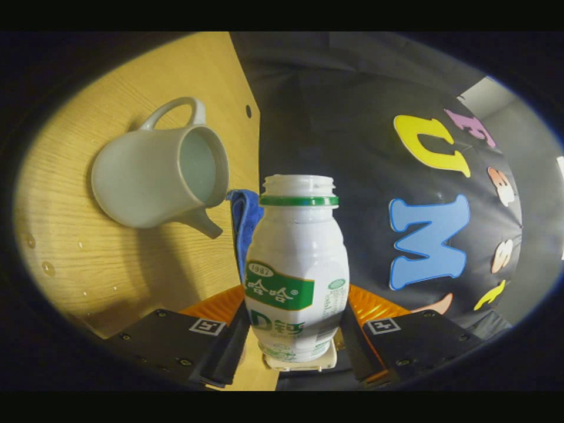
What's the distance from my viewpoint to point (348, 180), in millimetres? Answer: 471 millimeters
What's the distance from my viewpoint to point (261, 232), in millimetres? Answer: 89 millimeters
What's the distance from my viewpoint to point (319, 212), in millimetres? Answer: 84 millimeters
